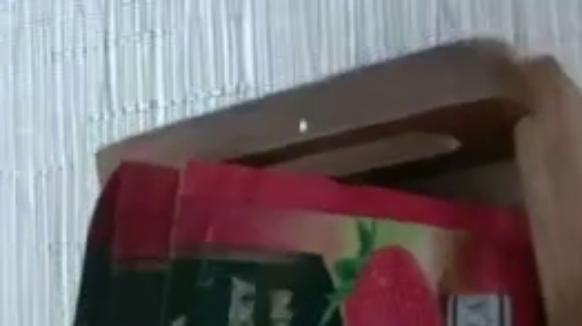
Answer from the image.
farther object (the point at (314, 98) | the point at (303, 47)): point at (303, 47)
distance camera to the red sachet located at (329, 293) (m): 0.107
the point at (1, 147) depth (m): 0.230
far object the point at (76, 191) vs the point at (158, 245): point at (76, 191)
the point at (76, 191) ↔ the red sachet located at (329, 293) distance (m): 0.125
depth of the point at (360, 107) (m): 0.099
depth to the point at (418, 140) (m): 0.105
